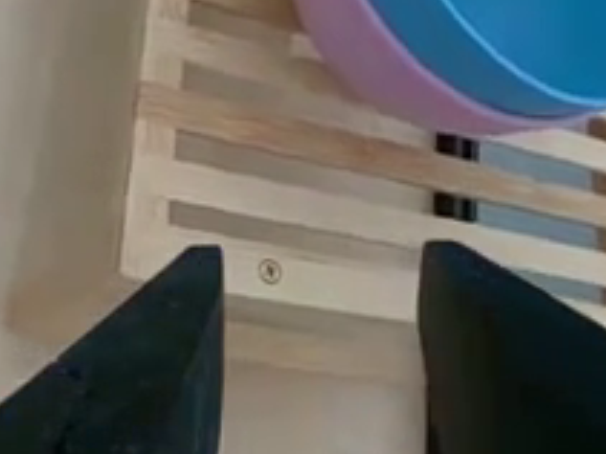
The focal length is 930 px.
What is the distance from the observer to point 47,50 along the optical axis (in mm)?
485

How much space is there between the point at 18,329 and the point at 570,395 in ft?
1.35

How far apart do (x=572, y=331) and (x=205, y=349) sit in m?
0.03

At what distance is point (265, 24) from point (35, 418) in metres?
0.31

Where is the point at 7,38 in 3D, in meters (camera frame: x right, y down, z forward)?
(-0.158, -0.100, 0.475)

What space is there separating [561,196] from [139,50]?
0.20 meters

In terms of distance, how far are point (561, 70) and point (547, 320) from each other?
269mm

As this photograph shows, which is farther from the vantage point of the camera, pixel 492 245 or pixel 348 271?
pixel 492 245

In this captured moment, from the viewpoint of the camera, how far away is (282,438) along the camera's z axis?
51.1 centimetres

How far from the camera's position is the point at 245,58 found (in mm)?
349

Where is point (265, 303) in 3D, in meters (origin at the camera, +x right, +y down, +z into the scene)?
(-0.014, 0.027, 0.340)

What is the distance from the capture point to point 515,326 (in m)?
0.08

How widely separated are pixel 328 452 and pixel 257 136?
0.24 metres

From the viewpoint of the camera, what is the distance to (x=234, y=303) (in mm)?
338

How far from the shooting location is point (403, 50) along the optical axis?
0.954 feet

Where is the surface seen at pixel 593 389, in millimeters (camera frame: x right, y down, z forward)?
(21, 12, 73)

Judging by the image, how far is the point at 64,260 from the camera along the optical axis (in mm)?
469

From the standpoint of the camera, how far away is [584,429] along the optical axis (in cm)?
7.0

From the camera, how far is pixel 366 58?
304 millimetres
